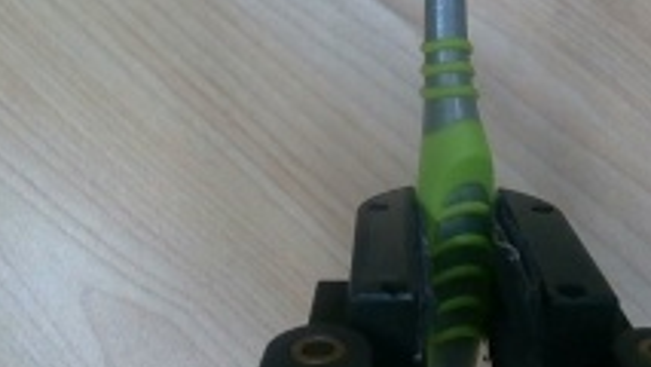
From the camera, how far is pixel (606, 22)? Answer in a sentence. From the viewpoint of this photo, pixel (606, 22) is 18.5 cm away.
Identify whichever of pixel (625, 197) and the toothbrush seen at (453, 178) lies farther from the camera. Answer in a sentence. Given pixel (625, 197) and the toothbrush seen at (453, 178), the farther one from the lens is pixel (625, 197).
Camera-to-pixel (160, 334) range? Answer in a sentence. Pixel (160, 334) is at a depth of 17.5 cm.
How far away does pixel (117, 331) sit from the point where this was shot? Answer in a sentence. The z-distance from the camera to pixel (117, 331) is 17.6 cm.
I need to know which of pixel (628, 206) and pixel (597, 316) is farther from the camera. Answer in a sentence. Of the pair pixel (628, 206) and pixel (597, 316), the one farther out is pixel (628, 206).
the depth at pixel (579, 74)? Answer in a sentence. From the viewpoint of this photo, pixel (579, 74) is 18.3 cm away.
